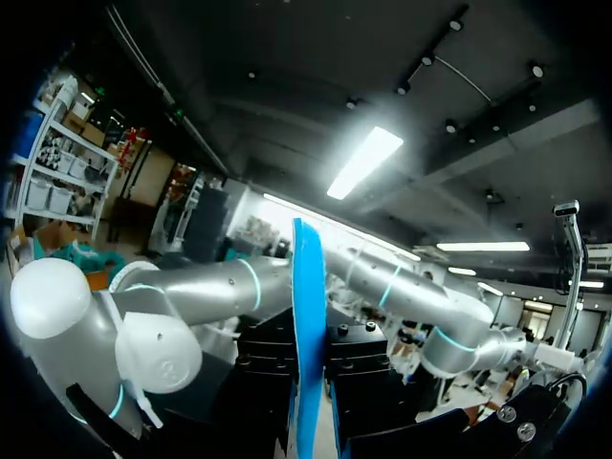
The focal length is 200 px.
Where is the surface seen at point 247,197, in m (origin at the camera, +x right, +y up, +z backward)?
(-1.875, 1.116, -5.670)

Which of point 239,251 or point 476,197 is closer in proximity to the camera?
point 239,251

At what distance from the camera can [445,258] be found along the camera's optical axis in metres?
5.260

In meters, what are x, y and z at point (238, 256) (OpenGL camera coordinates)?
(-0.741, -0.216, -1.971)

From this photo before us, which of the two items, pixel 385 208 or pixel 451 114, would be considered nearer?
pixel 451 114

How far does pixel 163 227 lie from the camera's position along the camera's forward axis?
3.780 meters

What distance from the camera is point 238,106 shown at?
2.739 metres

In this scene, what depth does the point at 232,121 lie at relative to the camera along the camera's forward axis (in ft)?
11.073

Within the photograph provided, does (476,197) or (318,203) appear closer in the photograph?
(476,197)

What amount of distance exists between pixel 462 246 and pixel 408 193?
60.65 inches

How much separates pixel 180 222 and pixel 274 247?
8.519 ft

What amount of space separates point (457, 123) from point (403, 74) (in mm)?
822

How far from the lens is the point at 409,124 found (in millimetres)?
1991

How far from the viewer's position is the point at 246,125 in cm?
339.9

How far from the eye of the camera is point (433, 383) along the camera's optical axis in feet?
4.168

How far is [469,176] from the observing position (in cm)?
219.1

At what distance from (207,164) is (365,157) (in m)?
4.732
